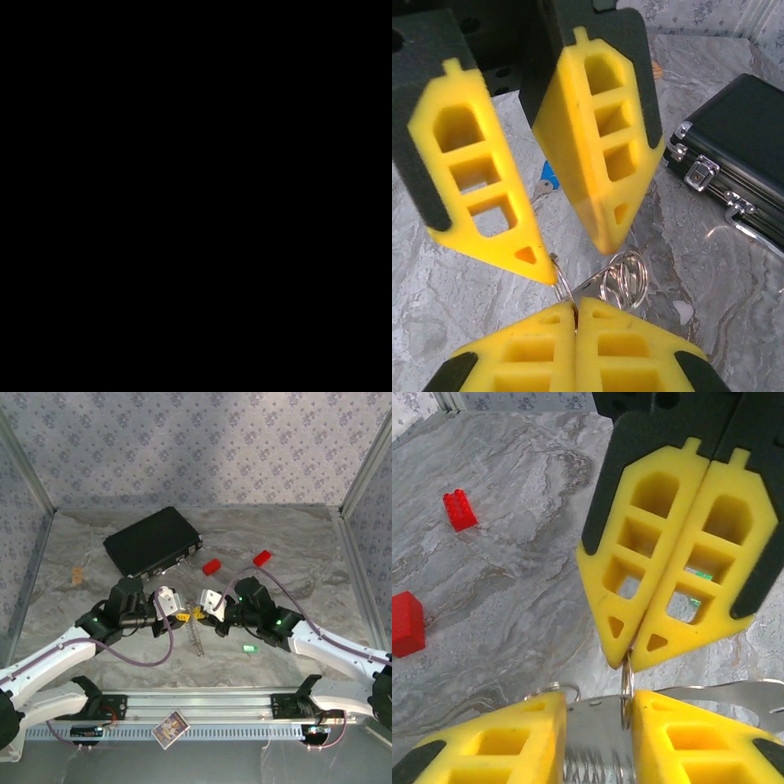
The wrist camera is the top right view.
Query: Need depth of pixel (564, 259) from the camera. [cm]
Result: 30.3 centimetres.
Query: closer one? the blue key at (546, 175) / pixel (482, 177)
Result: Pixel (482, 177).
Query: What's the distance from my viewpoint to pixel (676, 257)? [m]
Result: 0.328 metres.
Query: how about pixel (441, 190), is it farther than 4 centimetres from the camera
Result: Yep.
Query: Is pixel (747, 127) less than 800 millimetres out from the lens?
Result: Yep.
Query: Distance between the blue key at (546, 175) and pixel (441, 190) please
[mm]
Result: 285 millimetres.
